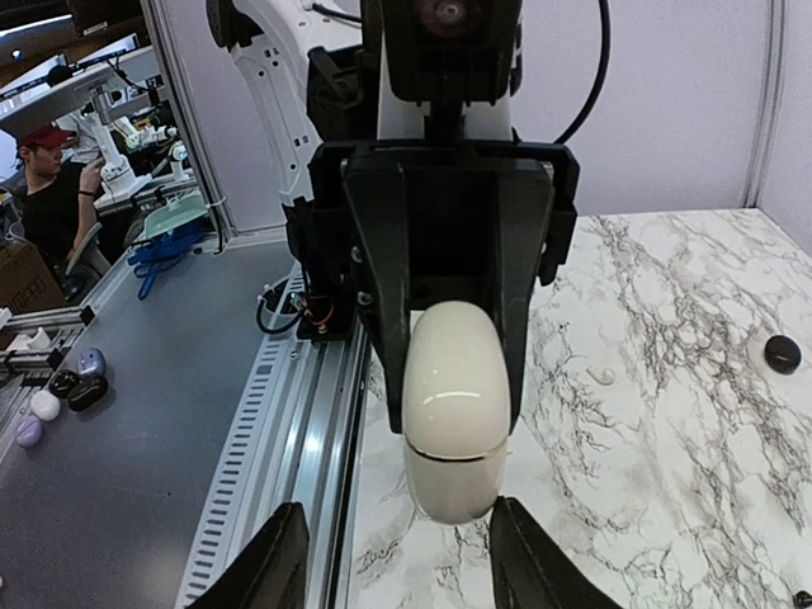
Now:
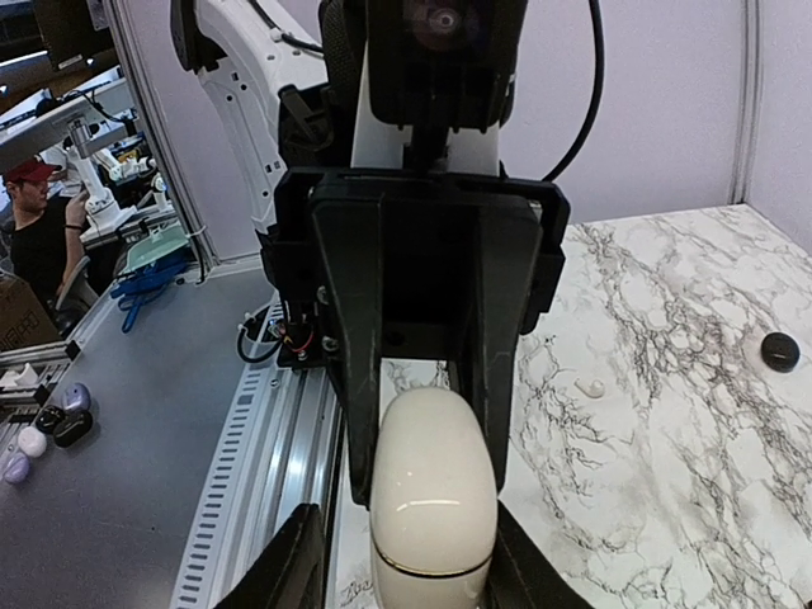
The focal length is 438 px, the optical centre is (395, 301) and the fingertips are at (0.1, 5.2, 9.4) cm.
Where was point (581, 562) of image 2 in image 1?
[587, 540]
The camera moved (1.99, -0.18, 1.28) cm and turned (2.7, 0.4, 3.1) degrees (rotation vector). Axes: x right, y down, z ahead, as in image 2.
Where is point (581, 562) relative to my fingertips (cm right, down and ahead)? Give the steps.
Same point in image 1: (587, 540)
Lens distortion: too large to triangulate
Depth by eye ~ 26.0 cm
Right of the camera ~ 13.6 cm
Down from the camera ~ 19.0 cm
Offset = (right, down, depth) - fingertips = (13.6, 19.0, 26.0) - (0.1, 5.2, 9.4) = (13.5, 13.8, 16.6) cm
If I closed now, would that point be between the fingertips? no
